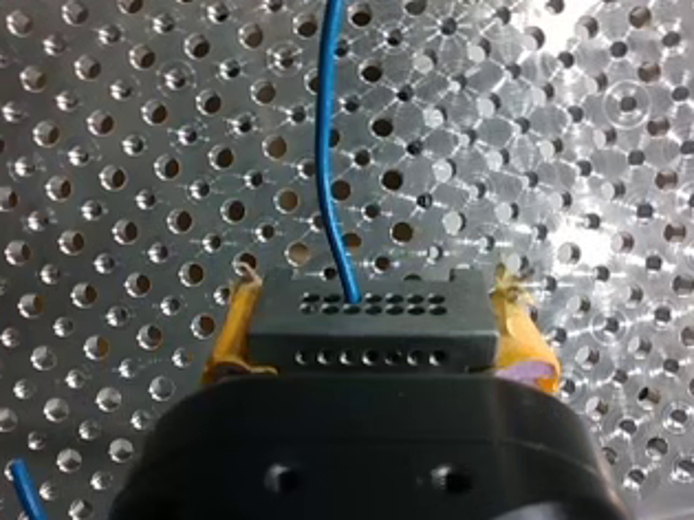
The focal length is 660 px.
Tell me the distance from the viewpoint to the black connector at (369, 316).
11.3 cm
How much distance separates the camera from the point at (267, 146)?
24.8 cm
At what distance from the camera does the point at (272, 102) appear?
24.6 cm
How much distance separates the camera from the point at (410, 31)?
24.4 cm
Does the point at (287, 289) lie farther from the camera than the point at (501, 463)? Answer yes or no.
Yes
